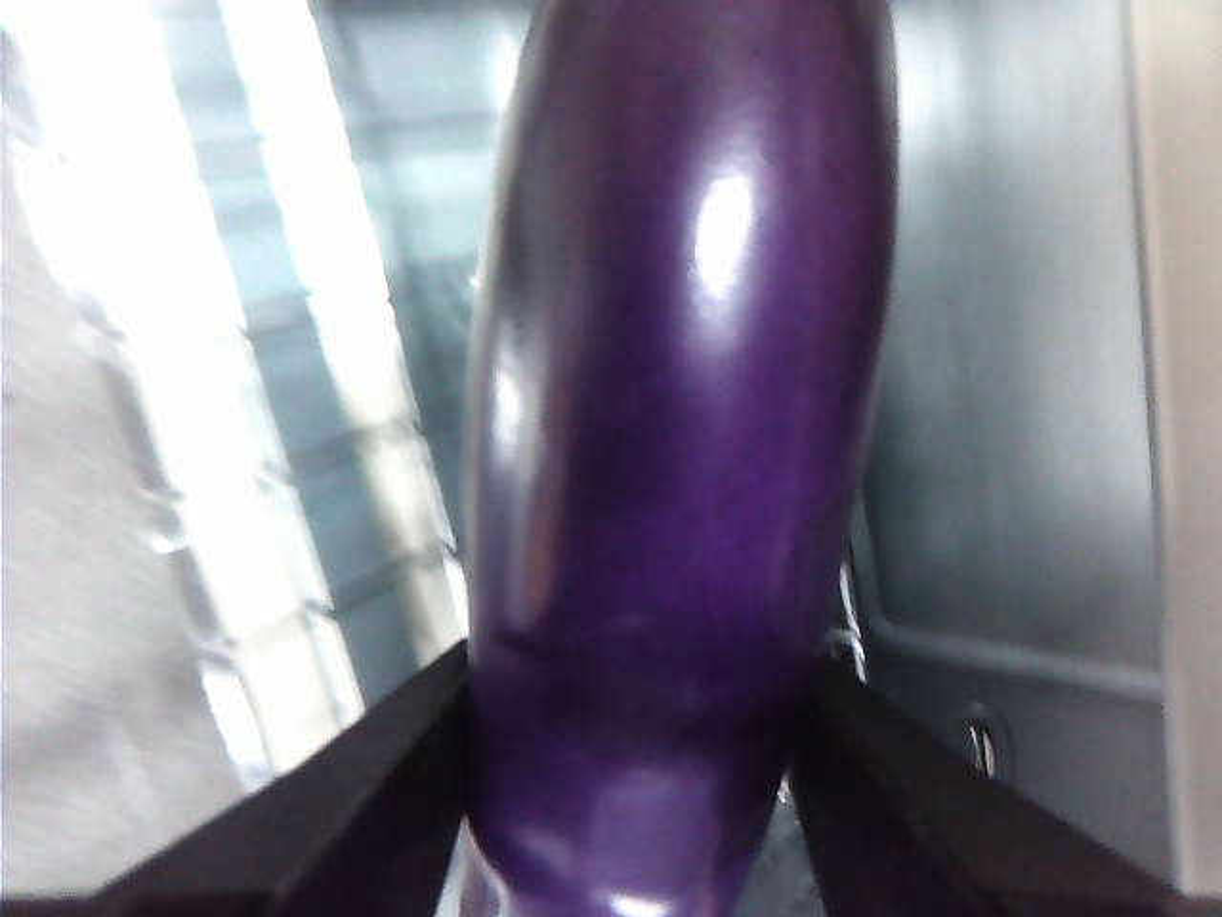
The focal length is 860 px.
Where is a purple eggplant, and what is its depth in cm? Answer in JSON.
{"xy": [690, 253], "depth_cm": 7.8}
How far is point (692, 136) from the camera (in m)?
0.077
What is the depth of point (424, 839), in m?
0.095
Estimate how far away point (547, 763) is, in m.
0.095
